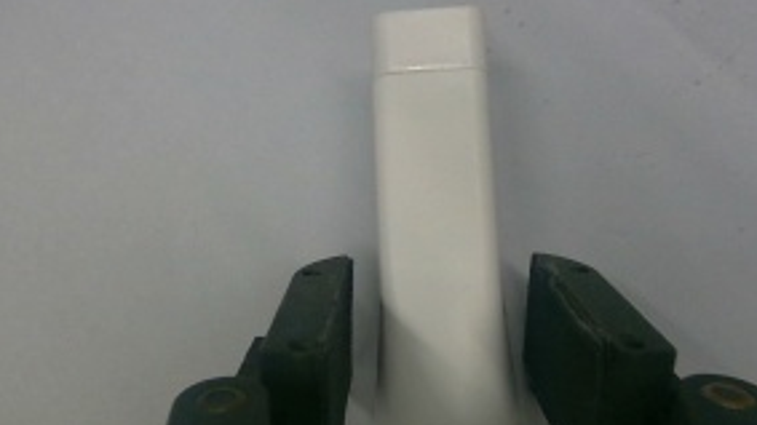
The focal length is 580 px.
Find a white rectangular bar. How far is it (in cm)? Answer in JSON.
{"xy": [440, 281], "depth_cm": 8.1}
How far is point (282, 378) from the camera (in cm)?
6.9
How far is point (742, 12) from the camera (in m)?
0.113
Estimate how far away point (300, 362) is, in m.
0.069
